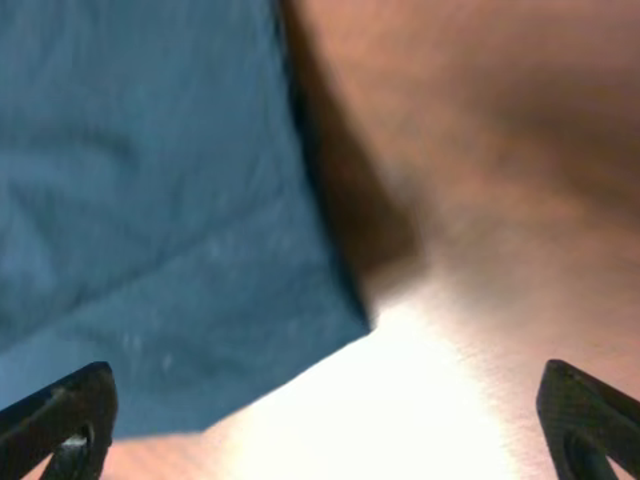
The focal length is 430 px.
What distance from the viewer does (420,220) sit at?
167 mm

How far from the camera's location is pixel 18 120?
0.829 feet

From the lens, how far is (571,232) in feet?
0.480

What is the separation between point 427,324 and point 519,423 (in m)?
0.047

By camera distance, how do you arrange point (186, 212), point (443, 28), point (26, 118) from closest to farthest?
point (443, 28) < point (186, 212) < point (26, 118)

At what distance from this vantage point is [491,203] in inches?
6.16

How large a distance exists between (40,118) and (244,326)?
0.565 ft

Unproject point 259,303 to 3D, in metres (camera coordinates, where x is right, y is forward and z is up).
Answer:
(-0.027, 0.193, -0.028)

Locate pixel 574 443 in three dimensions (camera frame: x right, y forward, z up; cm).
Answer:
(4.9, 8.3, -3.9)

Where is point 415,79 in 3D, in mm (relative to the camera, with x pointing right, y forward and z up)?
(37, 166, 62)

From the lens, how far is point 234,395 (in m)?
0.201

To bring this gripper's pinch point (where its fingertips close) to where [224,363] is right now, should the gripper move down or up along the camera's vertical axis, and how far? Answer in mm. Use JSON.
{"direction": "down", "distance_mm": 23}

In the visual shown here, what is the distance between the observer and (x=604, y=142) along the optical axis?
0.464 ft

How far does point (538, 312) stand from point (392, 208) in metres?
0.064

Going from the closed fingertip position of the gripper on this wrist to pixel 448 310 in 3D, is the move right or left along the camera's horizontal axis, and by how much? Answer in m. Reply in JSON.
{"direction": "right", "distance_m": 0.048}

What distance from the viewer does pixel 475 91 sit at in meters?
0.158

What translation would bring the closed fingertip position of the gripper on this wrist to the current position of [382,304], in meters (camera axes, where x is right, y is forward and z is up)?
(0.024, 0.079, 0.008)

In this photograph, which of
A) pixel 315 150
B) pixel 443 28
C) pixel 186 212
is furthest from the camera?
pixel 186 212

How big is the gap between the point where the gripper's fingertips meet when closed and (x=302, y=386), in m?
0.100

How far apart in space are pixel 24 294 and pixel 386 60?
0.767ft

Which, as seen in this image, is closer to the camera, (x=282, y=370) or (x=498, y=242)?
(x=498, y=242)

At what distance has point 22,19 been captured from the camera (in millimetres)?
250

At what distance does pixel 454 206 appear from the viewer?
0.162 meters

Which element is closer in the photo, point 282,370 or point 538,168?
point 538,168

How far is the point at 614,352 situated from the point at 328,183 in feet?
0.392

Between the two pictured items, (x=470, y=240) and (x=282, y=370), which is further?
(x=282, y=370)

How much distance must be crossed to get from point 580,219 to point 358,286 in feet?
0.275
